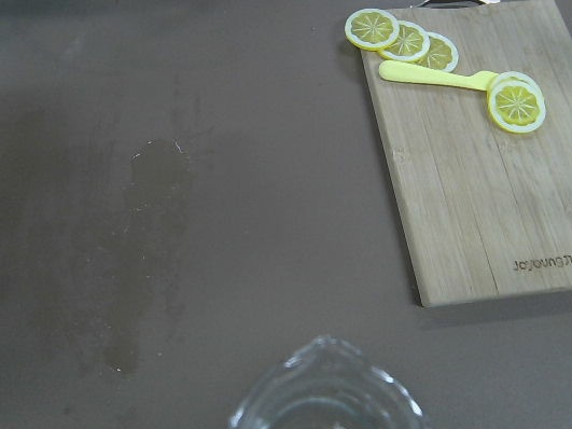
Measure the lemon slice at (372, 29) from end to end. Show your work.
Real size ≈ 5.8 cm
Endpoints: (345, 29), (399, 29)
Size in the image = 399 − 345 = 54 px
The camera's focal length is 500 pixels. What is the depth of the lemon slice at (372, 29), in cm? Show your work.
Distance = focal length × real size ÷ size in the image = 500 × 5.8 ÷ 54 = 53.7 cm
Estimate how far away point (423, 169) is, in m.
0.48
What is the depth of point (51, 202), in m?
0.46
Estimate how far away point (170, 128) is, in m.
0.50
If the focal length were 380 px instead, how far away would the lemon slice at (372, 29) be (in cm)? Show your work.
Distance = focal length × real size ÷ size in the image = 380 × 5.8 ÷ 54 = 40.8 cm
